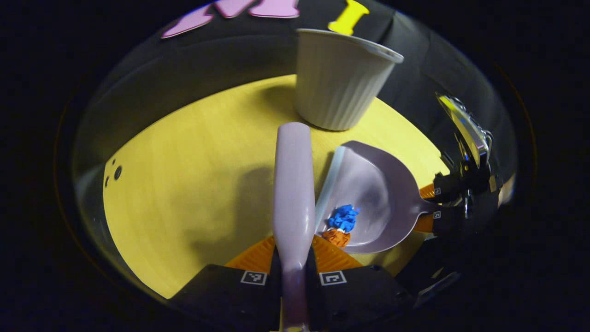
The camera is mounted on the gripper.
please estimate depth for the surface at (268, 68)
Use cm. around 36.1cm
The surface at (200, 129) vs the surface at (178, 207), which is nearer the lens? the surface at (178, 207)
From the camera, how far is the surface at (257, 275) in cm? around 6.1cm
